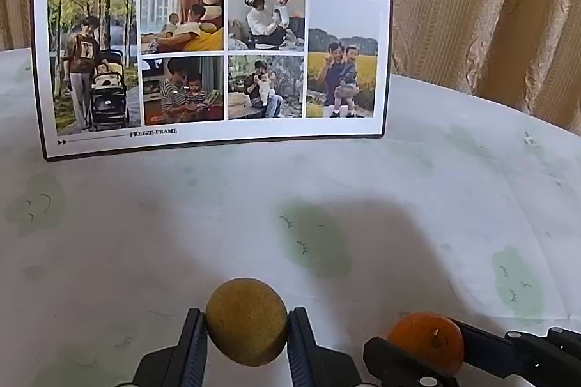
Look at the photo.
If someone pokes the left side of the small brown-yellow fruit seen at x=245, y=315 from the camera's perspective, does it slide closer or farther with respect to the orange seen at x=426, y=335? -> Closer
Would the propped photo booklet have to move rightward in the picture to reach its centre? -> Yes
If the gripper drifted off the propped photo booklet and ended up over the orange seen at x=426, y=335, which way did it drift, right or left? -> Right
Suppose the propped photo booklet and the small brown-yellow fruit seen at x=245, y=315 traded containers that were each made to measure. Which would end up not fitting, the propped photo booklet or the small brown-yellow fruit seen at x=245, y=315? -> The propped photo booklet
To describe the small brown-yellow fruit seen at x=245, y=315 compared to the propped photo booklet in real life, which word is inaccurate, bigger or smaller? -> Bigger
